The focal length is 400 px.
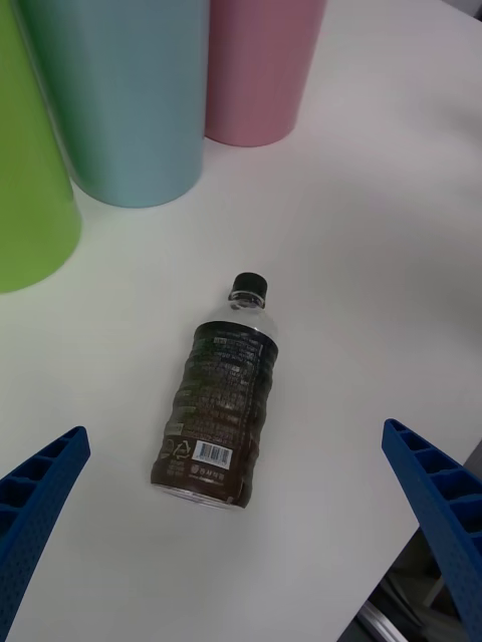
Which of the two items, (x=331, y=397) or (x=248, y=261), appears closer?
(x=331, y=397)

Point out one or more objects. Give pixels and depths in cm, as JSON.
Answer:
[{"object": "bottle", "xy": [220, 406], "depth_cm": 26.2}]

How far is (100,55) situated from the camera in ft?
0.964

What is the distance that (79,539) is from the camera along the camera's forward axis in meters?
0.264

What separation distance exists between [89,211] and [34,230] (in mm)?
109

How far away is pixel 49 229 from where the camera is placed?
0.343 metres

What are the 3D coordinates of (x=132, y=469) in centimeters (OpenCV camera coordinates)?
(-7.9, 10.8, 29.0)

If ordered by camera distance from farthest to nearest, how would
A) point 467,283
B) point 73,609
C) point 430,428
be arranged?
point 467,283
point 430,428
point 73,609

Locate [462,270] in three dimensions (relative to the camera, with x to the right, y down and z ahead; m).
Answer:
(0.232, -0.055, 0.408)

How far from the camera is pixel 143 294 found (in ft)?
1.233

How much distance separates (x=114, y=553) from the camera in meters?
0.261

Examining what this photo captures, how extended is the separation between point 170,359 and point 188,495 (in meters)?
0.121

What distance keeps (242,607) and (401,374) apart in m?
0.215

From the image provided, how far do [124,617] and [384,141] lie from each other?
575 millimetres

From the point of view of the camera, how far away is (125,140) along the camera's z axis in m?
0.360

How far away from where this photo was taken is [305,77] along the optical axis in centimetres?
45.8

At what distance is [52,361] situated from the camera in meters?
0.333

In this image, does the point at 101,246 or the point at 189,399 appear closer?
the point at 189,399
